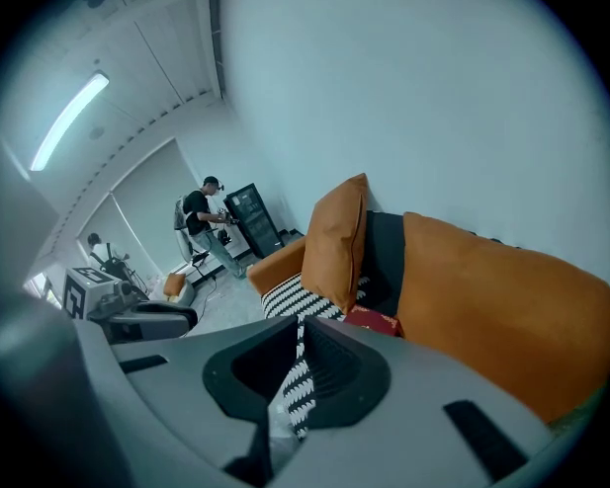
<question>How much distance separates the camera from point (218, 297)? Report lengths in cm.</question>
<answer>181.0 cm.</answer>
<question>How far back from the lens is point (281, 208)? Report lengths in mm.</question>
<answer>2513 mm.</answer>
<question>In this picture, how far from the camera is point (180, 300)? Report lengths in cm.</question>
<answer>176.6 cm.</answer>
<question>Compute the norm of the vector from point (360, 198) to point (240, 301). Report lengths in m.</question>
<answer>1.610 m.</answer>
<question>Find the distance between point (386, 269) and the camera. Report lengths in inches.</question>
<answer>20.9 in.</answer>
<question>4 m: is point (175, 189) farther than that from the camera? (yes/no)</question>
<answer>No.</answer>
